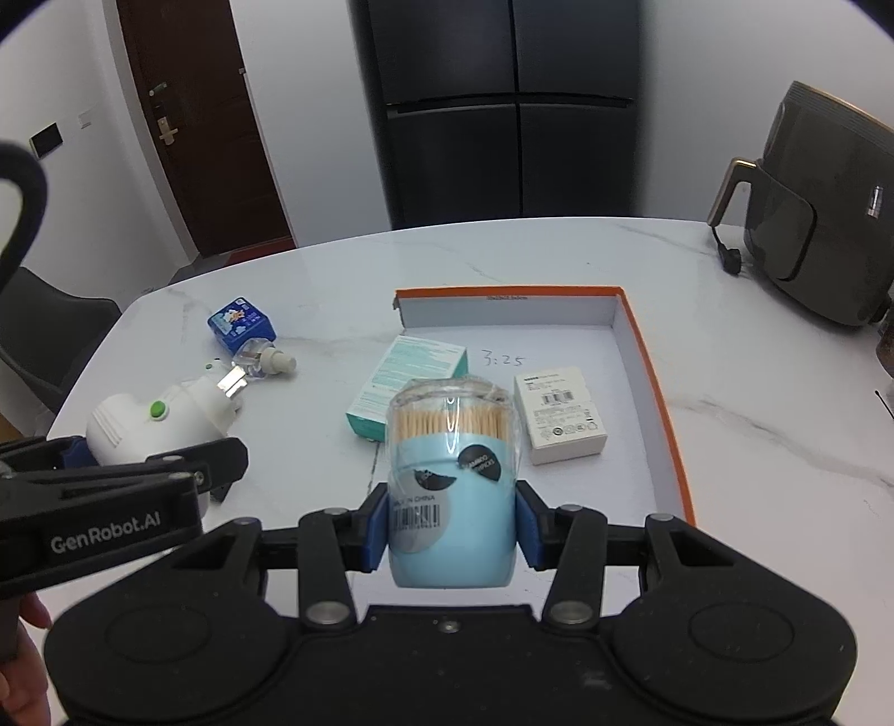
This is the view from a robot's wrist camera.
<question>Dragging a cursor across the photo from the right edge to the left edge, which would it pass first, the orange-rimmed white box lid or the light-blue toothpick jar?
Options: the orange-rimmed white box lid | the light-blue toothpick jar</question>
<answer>the orange-rimmed white box lid</answer>
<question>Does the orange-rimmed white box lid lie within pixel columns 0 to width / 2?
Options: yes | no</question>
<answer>no</answer>
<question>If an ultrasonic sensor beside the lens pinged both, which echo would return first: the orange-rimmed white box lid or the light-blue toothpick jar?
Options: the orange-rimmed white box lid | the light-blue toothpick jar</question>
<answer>the light-blue toothpick jar</answer>
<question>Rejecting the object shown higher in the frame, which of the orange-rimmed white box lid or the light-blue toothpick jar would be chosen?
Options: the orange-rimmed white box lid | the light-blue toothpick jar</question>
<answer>the light-blue toothpick jar</answer>
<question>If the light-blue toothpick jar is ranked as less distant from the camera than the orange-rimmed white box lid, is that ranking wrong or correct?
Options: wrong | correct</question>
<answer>correct</answer>
